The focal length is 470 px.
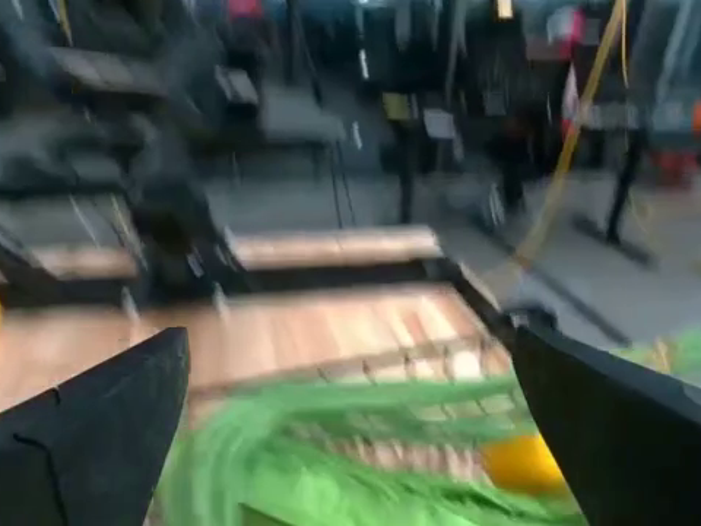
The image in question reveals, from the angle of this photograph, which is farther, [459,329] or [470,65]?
[470,65]

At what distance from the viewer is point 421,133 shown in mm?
2249

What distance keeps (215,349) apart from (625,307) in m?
2.264

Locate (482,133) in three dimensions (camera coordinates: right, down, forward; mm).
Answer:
(574, -566, 2121)

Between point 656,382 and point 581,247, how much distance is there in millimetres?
3064

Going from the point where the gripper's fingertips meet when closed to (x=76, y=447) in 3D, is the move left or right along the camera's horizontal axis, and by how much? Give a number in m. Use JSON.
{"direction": "left", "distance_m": 0.039}

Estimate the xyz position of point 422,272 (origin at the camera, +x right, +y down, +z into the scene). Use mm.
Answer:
(95, 13, 643)

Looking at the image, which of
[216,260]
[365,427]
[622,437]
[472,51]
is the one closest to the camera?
[622,437]

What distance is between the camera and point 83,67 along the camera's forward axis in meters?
0.268

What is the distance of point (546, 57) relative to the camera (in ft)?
6.765

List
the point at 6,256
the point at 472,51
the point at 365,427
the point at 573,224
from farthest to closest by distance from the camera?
the point at 573,224
the point at 472,51
the point at 6,256
the point at 365,427

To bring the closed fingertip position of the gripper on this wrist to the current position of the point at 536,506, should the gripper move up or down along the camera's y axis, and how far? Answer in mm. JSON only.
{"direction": "down", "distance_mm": 95}

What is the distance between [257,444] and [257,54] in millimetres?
243

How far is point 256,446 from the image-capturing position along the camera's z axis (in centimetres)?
23.1

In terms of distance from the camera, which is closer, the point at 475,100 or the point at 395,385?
the point at 395,385

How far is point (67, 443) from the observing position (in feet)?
0.195

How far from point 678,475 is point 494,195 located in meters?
3.109

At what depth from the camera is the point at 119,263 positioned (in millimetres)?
617

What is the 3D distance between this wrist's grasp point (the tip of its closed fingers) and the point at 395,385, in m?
0.174

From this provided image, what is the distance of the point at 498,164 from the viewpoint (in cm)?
281.6

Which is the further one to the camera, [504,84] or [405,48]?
[405,48]

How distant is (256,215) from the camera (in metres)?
2.961

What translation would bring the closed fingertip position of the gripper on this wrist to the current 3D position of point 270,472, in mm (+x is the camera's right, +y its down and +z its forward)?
(-40, 81, 111)

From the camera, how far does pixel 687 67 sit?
3685 mm

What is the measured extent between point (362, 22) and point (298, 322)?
316.7 cm

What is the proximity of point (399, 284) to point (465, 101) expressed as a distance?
1689 millimetres

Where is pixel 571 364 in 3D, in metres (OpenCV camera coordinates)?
(0.040, 0.019, 0.089)
